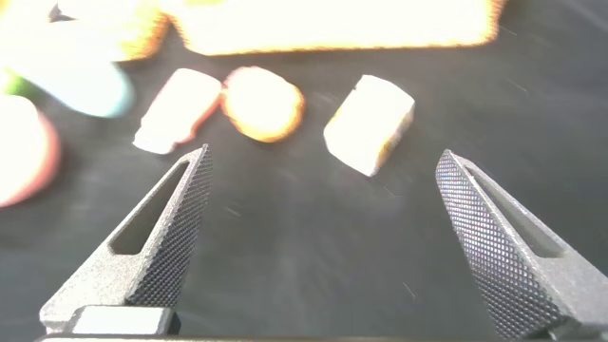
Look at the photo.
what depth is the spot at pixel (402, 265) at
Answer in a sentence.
The depth of the spot at pixel (402, 265) is 10.6 inches.
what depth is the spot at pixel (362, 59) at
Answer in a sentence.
The depth of the spot at pixel (362, 59) is 14.9 inches.
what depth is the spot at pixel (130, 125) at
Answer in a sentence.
The depth of the spot at pixel (130, 125) is 16.7 inches.
